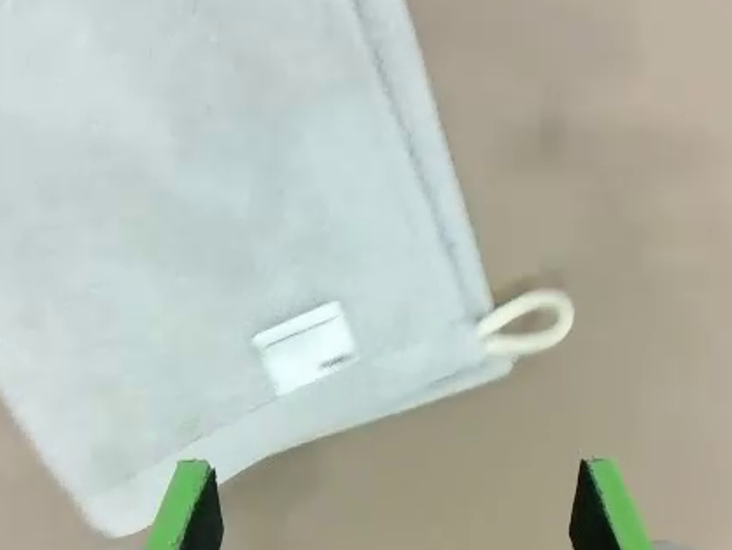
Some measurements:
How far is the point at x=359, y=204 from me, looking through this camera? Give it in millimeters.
The point at x=359, y=204 sits about 216mm away.

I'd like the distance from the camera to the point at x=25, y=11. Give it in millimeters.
Approximately 184mm.

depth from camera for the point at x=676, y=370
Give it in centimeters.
The point at x=676, y=370 sits about 25.2cm away.

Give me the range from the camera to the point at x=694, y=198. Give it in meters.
It's roughly 0.236m from the lens.

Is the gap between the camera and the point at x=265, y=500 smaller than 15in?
yep

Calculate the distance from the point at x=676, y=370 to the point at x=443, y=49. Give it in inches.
approx 6.5in

